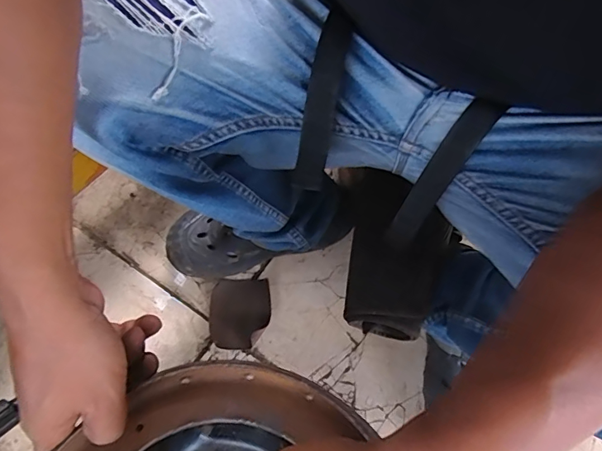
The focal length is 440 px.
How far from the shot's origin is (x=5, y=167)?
229 mm

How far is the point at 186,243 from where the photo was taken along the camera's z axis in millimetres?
635

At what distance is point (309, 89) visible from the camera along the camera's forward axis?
356 millimetres

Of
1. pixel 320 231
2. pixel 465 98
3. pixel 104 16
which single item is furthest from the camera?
pixel 320 231

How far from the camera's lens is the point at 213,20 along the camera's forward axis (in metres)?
0.33

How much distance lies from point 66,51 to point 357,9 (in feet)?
0.62

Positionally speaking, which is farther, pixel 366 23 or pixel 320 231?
pixel 320 231

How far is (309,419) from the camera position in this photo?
0.31m

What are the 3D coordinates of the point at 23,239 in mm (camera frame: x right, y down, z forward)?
(-147, 7, 234)

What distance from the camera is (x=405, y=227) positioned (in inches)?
16.40

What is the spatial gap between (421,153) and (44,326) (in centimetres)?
31.0

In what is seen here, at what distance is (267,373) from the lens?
31.5cm

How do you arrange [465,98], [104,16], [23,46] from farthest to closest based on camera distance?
[465,98], [104,16], [23,46]

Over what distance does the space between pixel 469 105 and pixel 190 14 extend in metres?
0.22

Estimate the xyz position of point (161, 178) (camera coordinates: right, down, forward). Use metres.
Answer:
(-0.126, -0.042, 0.398)

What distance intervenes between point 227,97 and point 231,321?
1.252ft

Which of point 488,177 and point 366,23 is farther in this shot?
point 488,177

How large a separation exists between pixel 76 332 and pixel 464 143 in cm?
29.8

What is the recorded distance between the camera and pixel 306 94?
14.03 inches

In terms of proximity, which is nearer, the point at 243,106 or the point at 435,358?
the point at 243,106

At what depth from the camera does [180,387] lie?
0.32 meters

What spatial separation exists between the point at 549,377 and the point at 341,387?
0.46 meters

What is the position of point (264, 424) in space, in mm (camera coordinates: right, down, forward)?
(-26, 139, 308)
